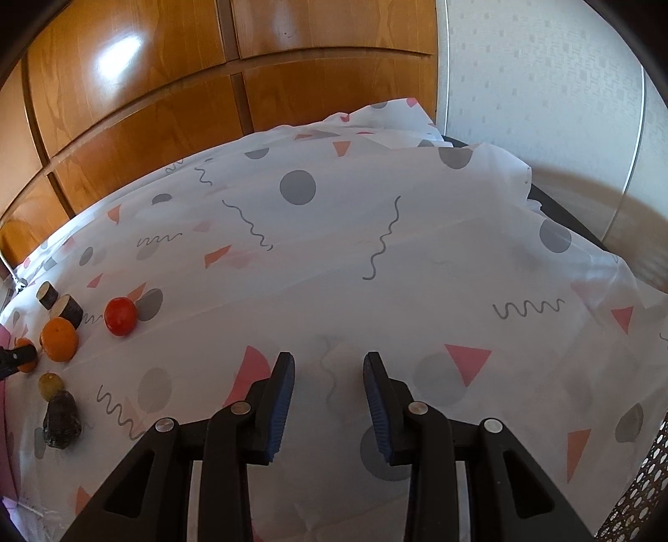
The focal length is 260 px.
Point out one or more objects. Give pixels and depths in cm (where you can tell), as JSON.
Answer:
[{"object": "tomato", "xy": [120, 315], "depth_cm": 14.3}, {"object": "orange", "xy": [59, 338]}, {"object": "wicker basket", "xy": [638, 479]}]

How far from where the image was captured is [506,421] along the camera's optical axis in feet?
0.31

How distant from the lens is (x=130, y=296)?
17.8 centimetres

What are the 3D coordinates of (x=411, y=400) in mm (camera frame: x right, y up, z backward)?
(29, -39, -81)

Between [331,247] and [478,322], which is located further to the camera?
[331,247]

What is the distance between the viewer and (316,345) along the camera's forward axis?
0.14 metres

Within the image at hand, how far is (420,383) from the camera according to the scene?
0.12 meters

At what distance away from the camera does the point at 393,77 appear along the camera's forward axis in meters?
0.34

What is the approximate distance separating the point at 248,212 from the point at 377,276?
0.14 m

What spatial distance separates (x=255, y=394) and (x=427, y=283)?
0.12 metres

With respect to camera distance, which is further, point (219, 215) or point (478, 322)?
point (219, 215)

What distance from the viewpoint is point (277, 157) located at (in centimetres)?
26.9

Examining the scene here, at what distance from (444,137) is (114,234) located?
0.56 metres

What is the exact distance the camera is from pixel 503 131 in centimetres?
30.5

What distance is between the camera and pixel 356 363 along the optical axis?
0.13m

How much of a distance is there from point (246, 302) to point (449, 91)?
55.4 cm

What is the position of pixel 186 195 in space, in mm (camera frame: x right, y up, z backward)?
(-169, 115, -258)

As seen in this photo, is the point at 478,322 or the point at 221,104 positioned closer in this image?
the point at 478,322
